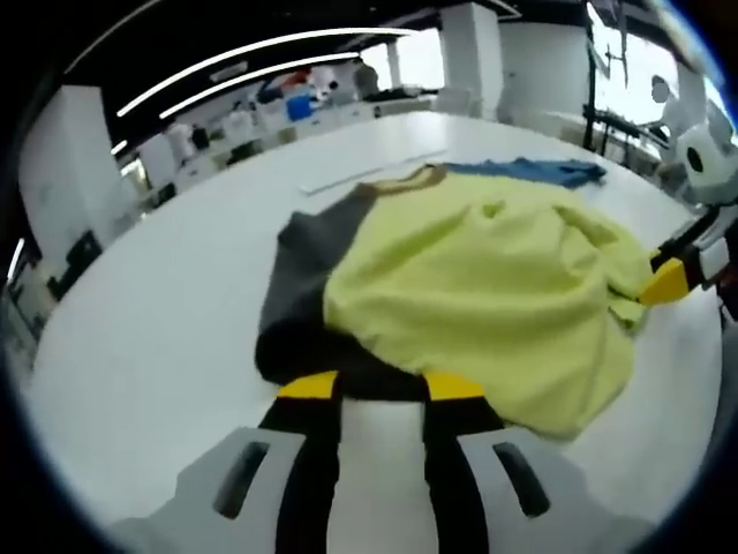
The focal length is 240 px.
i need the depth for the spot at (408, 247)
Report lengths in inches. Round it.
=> 7
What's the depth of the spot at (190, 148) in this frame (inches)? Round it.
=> 107
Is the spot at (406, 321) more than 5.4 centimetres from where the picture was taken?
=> yes
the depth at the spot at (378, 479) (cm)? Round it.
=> 8
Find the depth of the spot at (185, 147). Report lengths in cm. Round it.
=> 263
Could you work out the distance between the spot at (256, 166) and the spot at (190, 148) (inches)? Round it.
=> 151
